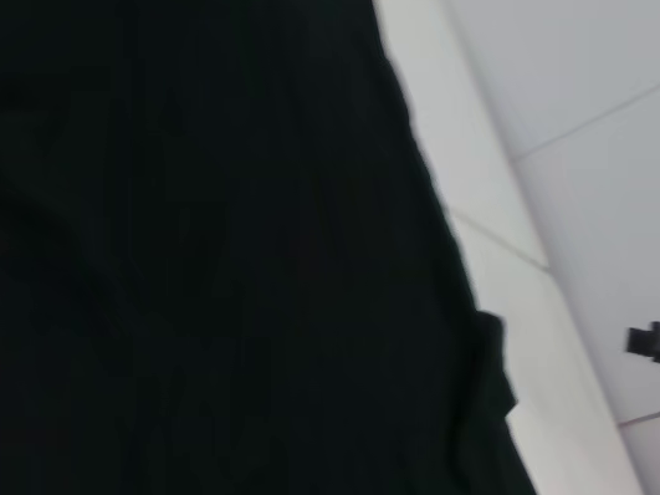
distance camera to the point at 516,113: 1066 mm.
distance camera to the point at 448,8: 1151 mm.
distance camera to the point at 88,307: 286 mm.
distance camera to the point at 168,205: 358 mm.
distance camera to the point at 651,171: 951 mm.
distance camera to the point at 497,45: 1096 mm.
